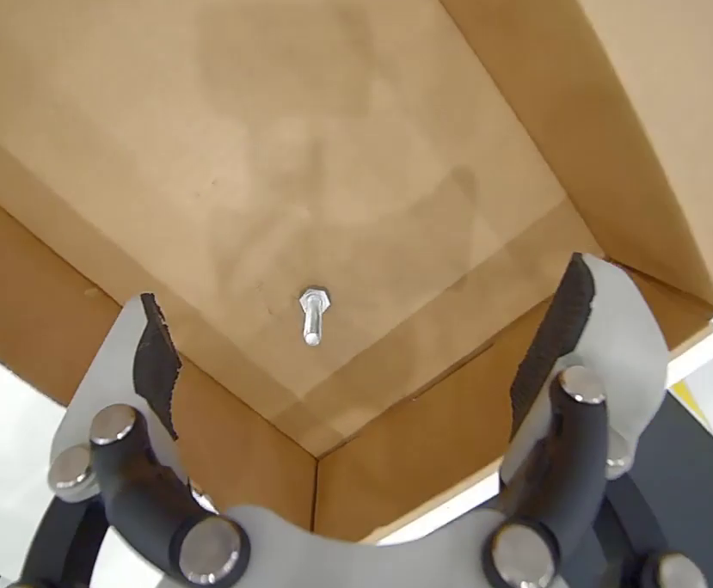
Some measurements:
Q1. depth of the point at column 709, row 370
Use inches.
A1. 44.6

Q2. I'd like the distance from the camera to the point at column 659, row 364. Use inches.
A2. 3.3

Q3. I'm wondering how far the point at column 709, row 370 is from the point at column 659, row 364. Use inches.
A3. 56.7

